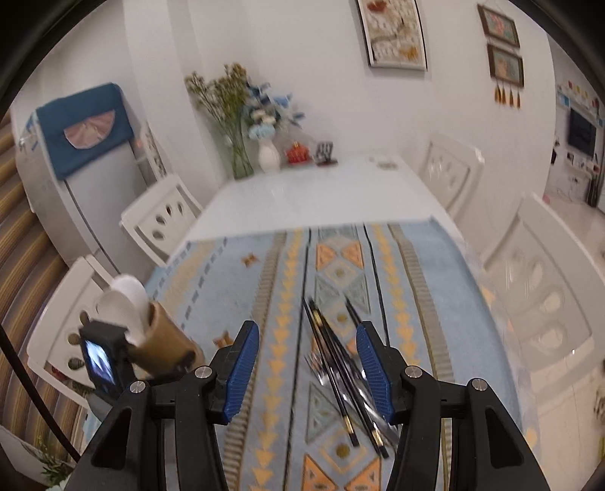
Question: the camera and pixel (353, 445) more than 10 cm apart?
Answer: yep

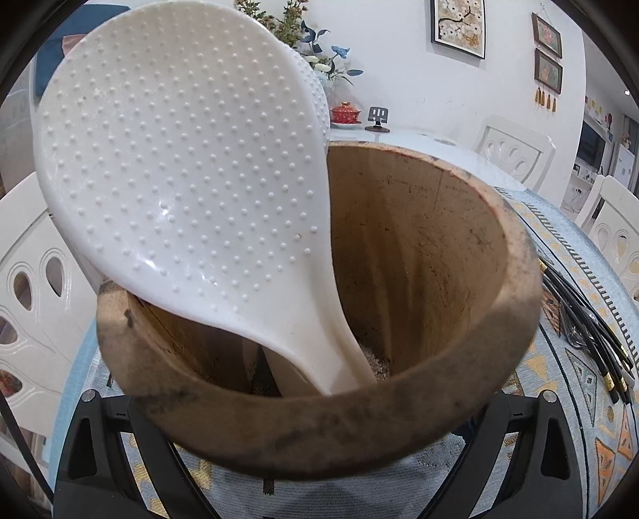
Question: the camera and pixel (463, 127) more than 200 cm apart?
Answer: nope

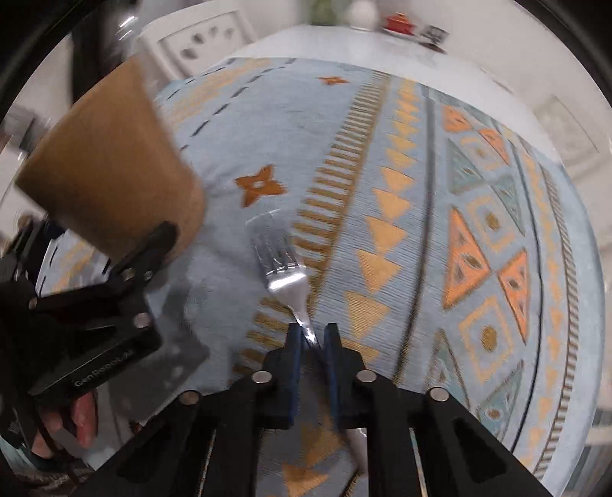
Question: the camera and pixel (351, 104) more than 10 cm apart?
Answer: yep

